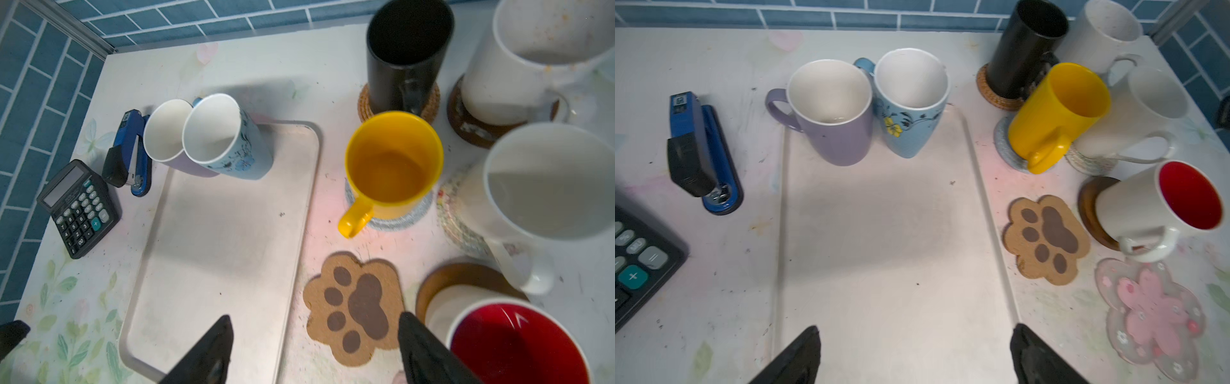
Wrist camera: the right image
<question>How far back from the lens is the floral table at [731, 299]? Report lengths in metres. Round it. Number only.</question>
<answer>0.24</answer>
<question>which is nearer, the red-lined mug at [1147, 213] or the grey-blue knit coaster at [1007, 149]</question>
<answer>red-lined mug</answer>
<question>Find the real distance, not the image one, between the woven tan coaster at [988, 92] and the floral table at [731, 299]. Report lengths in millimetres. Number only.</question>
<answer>459</answer>
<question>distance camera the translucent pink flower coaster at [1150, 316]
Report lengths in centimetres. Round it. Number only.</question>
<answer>29</answer>
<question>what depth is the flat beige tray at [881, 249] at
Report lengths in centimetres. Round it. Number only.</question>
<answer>27</answer>
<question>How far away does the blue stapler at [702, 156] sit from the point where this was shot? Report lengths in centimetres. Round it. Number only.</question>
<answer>23</answer>
